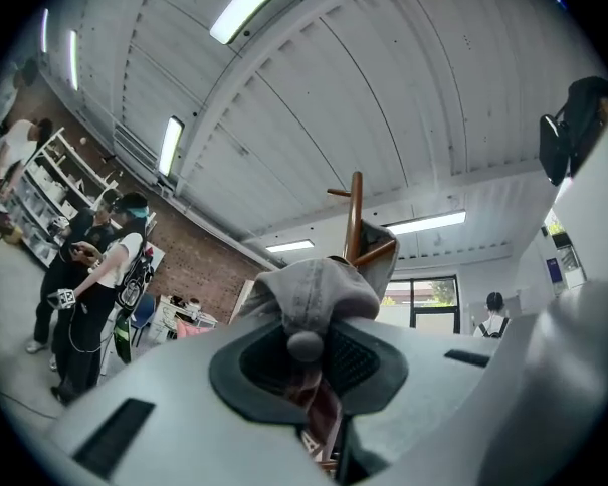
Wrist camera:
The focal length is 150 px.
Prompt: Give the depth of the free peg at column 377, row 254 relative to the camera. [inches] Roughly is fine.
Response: approximately 11 in

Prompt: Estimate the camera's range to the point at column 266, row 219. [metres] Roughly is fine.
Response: approximately 3.00 m

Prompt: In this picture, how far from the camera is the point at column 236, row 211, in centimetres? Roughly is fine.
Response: approximately 300 cm

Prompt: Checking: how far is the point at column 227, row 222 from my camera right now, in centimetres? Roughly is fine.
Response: approximately 355 cm

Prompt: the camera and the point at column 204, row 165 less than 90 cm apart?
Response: no

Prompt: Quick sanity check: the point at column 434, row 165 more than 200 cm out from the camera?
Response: no

